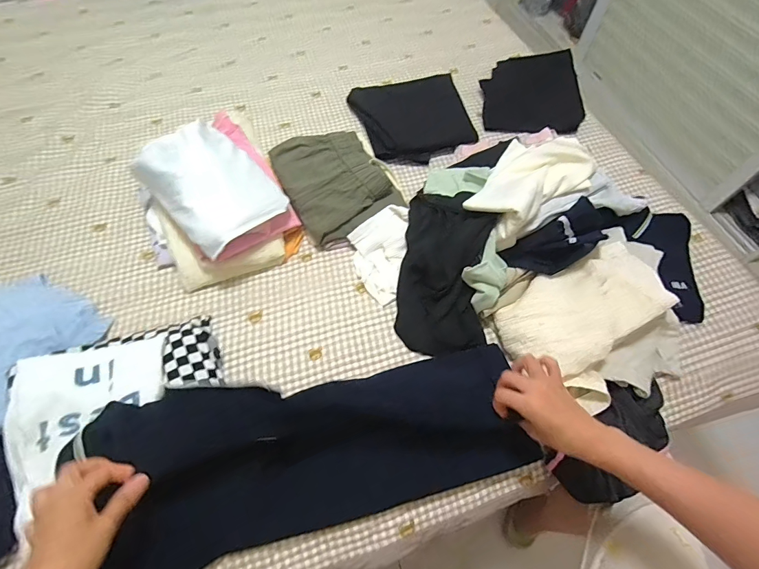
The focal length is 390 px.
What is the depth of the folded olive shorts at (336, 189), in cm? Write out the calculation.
Endpoints: (287, 140), (345, 239)
Physical size ≈ 24.6 cm
Apparent size = √((345 − 287)² + (239 − 140)²) = 115 px
Depth = focal length × physical size ÷ apparent size = 390 × 24.6 ÷ 115 = 83.4 cm
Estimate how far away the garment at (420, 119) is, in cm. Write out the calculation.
Endpoints: (368, 139), (460, 97)
Physical size ≈ 25.0 cm
Apparent size = √((460 − 368)² + (139 − 97)²) = 101 px
Depth = focal length × physical size ÷ apparent size = 390 × 25.0 ÷ 101 = 96.5 cm
